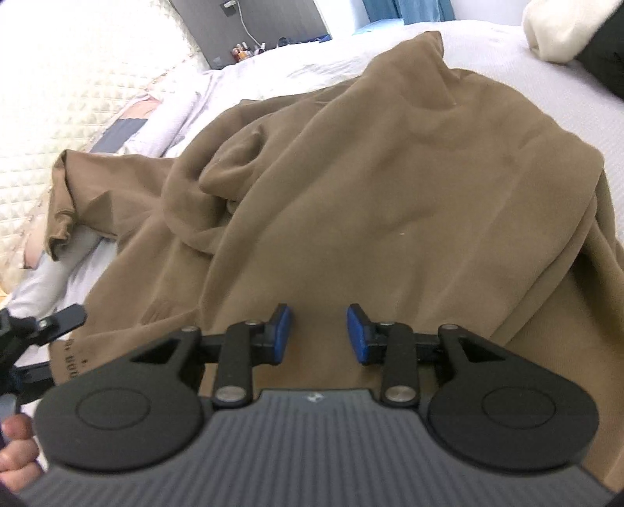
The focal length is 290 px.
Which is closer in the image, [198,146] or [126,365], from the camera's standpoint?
[126,365]

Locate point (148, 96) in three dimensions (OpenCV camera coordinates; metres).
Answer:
(-0.636, -0.543, 0.869)

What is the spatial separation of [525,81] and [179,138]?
76.7 cm

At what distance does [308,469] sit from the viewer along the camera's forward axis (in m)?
0.037

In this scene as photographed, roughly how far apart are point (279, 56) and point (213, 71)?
0.271 m

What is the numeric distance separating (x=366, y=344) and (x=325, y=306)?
0.044 meters

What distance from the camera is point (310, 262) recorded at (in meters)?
0.140

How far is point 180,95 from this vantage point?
69.5 centimetres

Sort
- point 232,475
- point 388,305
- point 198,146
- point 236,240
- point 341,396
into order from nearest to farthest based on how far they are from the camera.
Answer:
point 232,475 < point 341,396 < point 388,305 < point 236,240 < point 198,146

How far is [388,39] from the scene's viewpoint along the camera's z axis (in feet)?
1.864

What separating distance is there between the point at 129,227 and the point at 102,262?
0.443 ft

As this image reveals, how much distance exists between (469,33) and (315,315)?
0.697 meters

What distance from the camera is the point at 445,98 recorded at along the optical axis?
0.229 metres

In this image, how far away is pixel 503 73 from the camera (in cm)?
32.3

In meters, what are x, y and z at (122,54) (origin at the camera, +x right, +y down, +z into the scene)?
(-0.745, -0.709, 0.752)

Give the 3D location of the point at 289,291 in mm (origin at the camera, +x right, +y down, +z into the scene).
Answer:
(-13, 25, 139)

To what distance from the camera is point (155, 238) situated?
0.342 meters

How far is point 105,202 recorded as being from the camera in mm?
393

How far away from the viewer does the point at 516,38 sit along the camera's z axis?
0.389 meters

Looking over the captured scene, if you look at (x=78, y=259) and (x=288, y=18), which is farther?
(x=288, y=18)

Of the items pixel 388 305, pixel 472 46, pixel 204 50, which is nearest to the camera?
pixel 388 305

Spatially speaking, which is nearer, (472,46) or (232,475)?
(232,475)

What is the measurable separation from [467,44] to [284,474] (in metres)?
0.662
